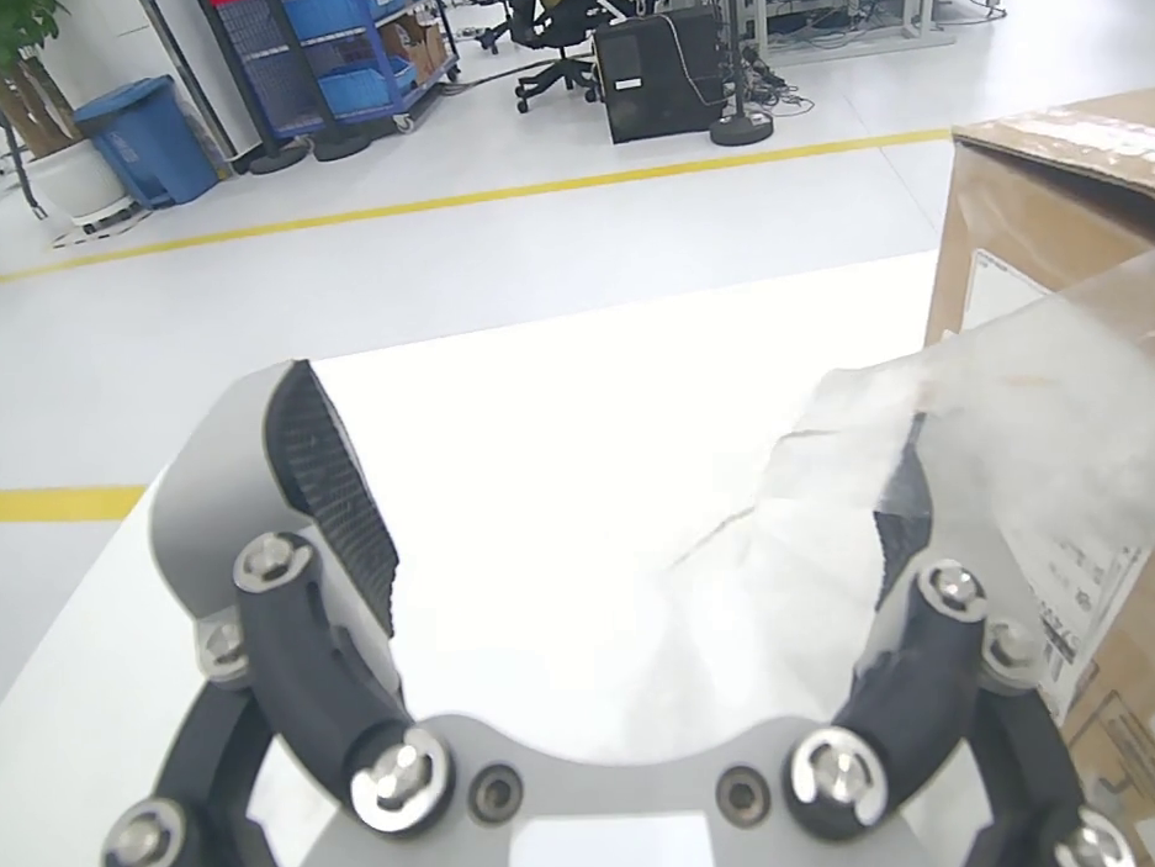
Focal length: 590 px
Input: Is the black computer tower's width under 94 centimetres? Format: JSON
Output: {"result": true}
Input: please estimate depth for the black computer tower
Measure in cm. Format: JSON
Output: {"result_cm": 237}
